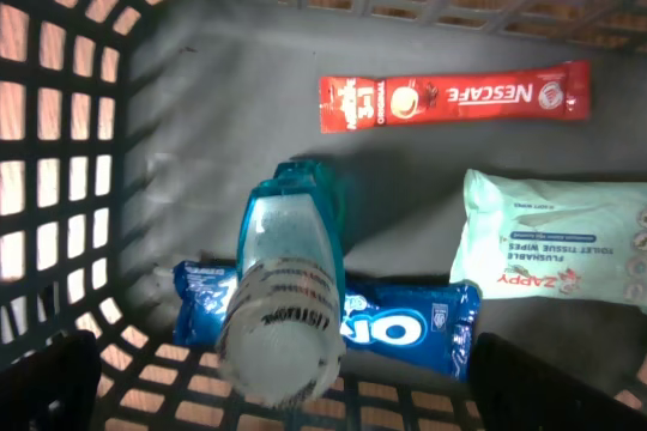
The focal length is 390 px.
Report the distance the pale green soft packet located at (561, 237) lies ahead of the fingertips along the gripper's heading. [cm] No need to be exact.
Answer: Roughly 13 cm
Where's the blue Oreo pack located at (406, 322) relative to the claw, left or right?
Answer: Right
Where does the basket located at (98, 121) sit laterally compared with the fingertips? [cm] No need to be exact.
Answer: Left: 11 cm
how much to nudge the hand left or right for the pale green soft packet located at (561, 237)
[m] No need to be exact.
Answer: Right: 0.17 m
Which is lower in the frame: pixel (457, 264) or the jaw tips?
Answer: The jaw tips
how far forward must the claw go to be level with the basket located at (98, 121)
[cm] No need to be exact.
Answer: Roughly 17 cm
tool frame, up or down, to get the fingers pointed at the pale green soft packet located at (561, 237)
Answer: Down
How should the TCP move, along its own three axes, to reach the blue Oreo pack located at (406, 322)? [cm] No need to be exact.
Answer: Right: 8 cm, then down: 10 cm, then forward: 12 cm
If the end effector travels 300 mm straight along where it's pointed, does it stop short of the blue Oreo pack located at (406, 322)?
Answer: No
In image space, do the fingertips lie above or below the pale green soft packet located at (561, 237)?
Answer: Below
